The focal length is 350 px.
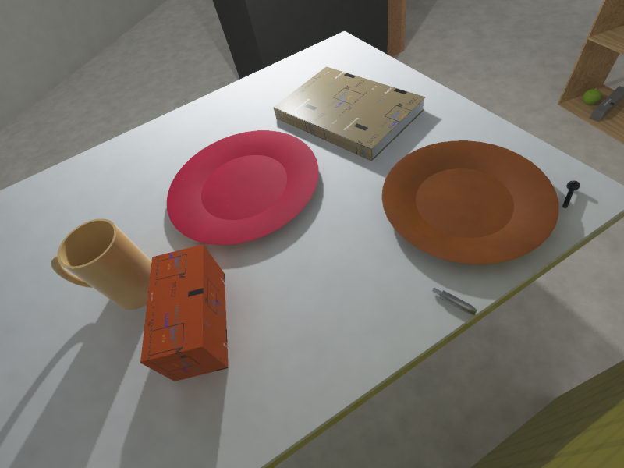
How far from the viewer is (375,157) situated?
1.892 ft

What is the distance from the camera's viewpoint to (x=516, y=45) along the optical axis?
1809mm

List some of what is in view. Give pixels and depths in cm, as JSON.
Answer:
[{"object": "book", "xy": [350, 111], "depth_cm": 62.0}, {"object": "bolt", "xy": [571, 188], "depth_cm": 46.9}, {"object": "mug", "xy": [108, 270], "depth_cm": 41.2}, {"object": "plug", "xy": [455, 301], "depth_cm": 40.3}]

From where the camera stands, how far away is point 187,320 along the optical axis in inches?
14.66

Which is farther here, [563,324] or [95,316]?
[563,324]

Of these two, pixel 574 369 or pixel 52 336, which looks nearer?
pixel 52 336

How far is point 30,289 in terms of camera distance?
531mm

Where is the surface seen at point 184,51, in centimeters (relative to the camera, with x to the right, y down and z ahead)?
(-87.4, -125.3, 241.4)

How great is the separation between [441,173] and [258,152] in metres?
0.310

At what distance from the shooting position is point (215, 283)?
0.441 m

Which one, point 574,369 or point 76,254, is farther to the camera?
point 574,369

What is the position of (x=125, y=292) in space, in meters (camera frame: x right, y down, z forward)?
(-0.237, 0.074, 0.446)

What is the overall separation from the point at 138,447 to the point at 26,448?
0.136 m

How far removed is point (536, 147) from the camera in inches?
20.99

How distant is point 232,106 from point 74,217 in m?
0.365

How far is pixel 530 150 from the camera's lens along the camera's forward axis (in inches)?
20.95

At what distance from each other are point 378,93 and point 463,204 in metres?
0.276

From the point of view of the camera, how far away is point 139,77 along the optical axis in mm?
2290
